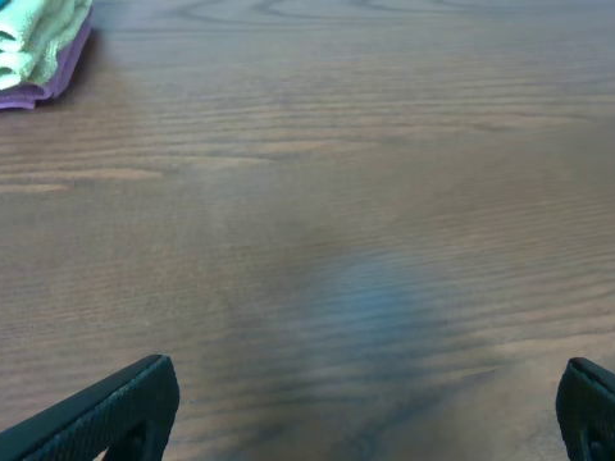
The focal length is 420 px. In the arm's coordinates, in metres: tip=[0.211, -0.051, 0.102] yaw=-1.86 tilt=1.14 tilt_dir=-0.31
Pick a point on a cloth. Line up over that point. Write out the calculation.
Cloth: at (16, 97)
Where the gripper would land: below the picture
Gap right in the picture ≈ -0.259 m
Gap up in the picture ≈ 0.239 m
Picture right, in the arm's axes = (cos(yaw), sin(yaw)) = (cos(-1.86), sin(-1.86)) = (-0.285, -0.958)
Picture up, in the arm's axes = (-sin(yaw), cos(yaw)) = (0.958, -0.285)
Move = gap right × picture right + gap up × picture up = -0.259 × (-0.285, -0.958) + 0.239 × (0.958, -0.285) = (0.303, 0.180) m
New position = tip + move = (0.211, -0.051) + (0.303, 0.180) = (0.514, 0.129) m
Length of the move = √(0.303² + 0.180²) = 0.352 m
Lined up to begin with (within 0.02 m)? 0.352 ≥ 0.02, so no
